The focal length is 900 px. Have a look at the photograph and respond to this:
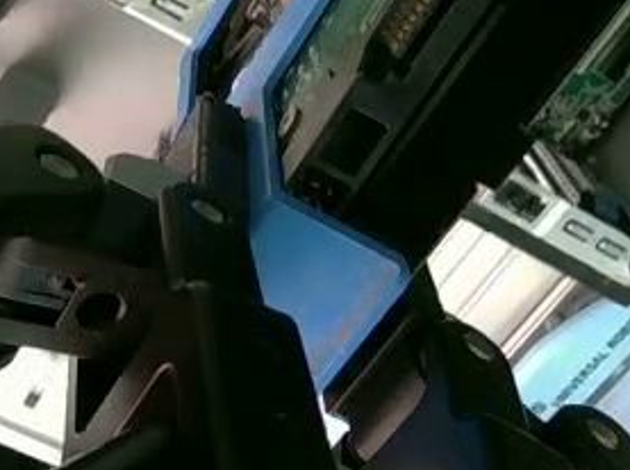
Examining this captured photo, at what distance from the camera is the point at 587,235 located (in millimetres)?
331

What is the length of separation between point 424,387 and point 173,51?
14.17 inches

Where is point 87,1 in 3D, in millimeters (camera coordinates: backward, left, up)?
(-443, 113, 117)

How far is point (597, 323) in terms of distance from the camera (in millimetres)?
509

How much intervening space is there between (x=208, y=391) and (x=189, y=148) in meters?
0.069

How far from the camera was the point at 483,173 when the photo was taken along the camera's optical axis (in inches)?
5.45

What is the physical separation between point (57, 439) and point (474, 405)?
1.688ft

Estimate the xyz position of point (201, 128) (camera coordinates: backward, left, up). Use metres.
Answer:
(-0.151, 0.019, 0.018)

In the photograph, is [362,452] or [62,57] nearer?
[362,452]

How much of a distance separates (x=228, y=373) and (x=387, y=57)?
0.207 ft

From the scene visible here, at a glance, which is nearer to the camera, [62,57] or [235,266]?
[235,266]

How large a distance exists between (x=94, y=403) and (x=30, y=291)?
16mm

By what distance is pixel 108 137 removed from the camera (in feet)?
1.561

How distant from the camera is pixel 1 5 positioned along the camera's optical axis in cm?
42.5

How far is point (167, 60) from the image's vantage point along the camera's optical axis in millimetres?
458

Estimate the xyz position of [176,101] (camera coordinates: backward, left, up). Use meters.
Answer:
(-0.468, 0.073, 0.070)

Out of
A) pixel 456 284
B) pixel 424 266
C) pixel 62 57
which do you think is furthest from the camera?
pixel 456 284

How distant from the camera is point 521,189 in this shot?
1.056ft

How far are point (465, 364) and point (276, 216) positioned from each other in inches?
1.34

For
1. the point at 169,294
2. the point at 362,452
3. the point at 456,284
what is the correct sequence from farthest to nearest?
1. the point at 456,284
2. the point at 362,452
3. the point at 169,294

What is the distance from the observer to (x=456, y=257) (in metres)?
0.529

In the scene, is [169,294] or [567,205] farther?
[567,205]

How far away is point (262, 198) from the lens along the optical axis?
0.134m
